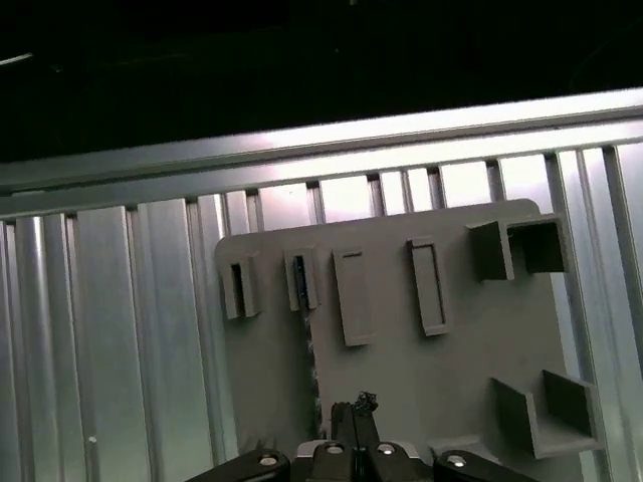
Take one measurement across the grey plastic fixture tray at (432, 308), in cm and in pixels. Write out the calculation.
Physical size ≈ 20.7 cm
Edge pixels: (232, 380), (559, 338)
Size in pixels = √((559 − 232)² + (380 − 338)²) = 330 px
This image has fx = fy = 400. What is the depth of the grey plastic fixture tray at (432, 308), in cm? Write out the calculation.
Depth = focal length × physical size ÷ size in pixels = 400 × 20.7 ÷ 330 = 25.1 cm
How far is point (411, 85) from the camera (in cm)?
103.6
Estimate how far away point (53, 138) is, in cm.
101.8
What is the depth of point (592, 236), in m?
0.260
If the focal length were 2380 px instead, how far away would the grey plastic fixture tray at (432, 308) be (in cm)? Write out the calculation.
Depth = focal length × physical size ÷ size in pixels = 2380 × 20.7 ÷ 330 = 149.3 cm
